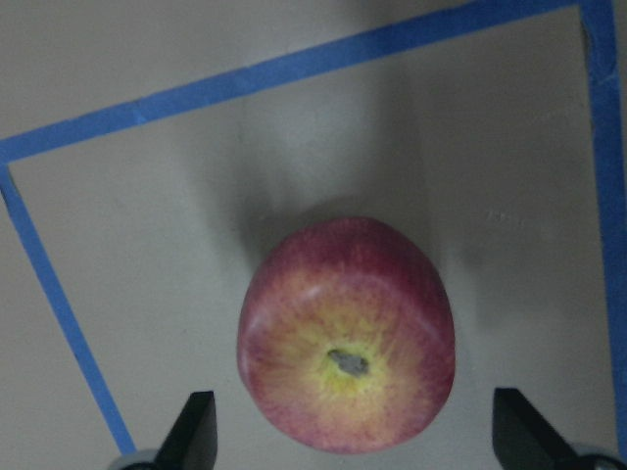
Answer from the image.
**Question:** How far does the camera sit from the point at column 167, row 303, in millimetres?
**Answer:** approx. 213 millimetres

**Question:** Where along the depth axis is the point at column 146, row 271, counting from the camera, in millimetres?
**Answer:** approx. 208 millimetres

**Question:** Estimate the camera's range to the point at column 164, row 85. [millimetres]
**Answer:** approx. 184 millimetres

